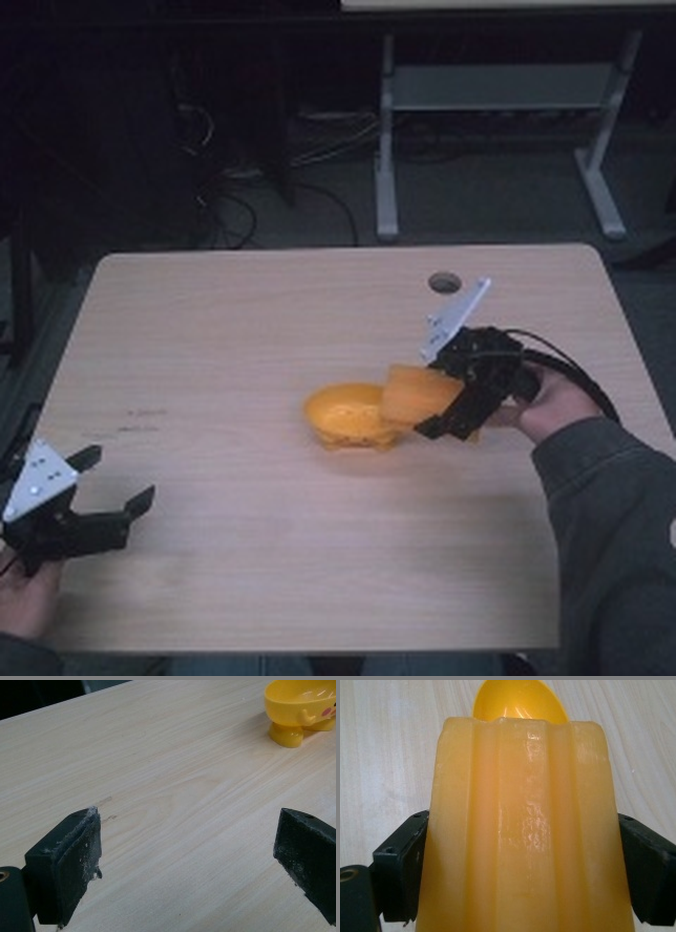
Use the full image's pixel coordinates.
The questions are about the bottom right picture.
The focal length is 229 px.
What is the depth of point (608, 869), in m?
0.075
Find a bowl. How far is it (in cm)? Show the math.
Location: (521, 703)
Edges: (476, 698), (560, 702)
Apparent span = √((560 - 476)² + (702 - 698)²) = 84 px
Physical span ≈ 6.9 cm
Depth = focal length × physical span / apparent span = 229 × 6.9 / 84 = 18.8 cm
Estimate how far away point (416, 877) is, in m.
0.071
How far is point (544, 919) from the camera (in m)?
0.070
